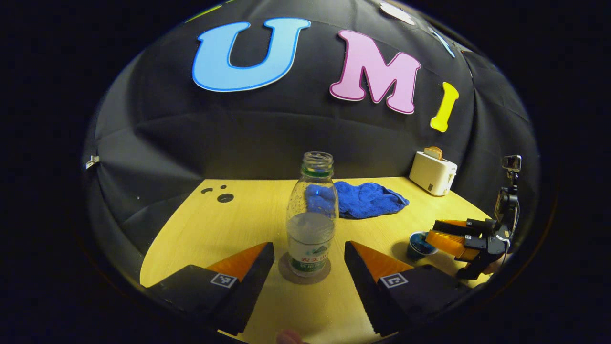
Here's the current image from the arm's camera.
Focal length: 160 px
Of the point at 237,257 and the point at 294,118, which has the smaller depth?
Answer:
Of the point at 237,257 and the point at 294,118, the lower depth value goes to the point at 237,257.
How far is the point at 294,118 located from the point at 264,132?
Answer:
The straight-line distance between the point at 294,118 and the point at 264,132 is 89 millimetres.
What's the straight distance from the point at 237,257 over to the point at 292,73?
Answer:
The distance of the point at 237,257 from the point at 292,73 is about 406 millimetres.
Say the depth of the point at 348,88.
Answer:
From the viewpoint of this photo, the point at 348,88 is 334 millimetres away.
What's the camera depth reading for the point at 282,87?
Answer:
The distance between the lens and the point at 282,87 is 309 millimetres.
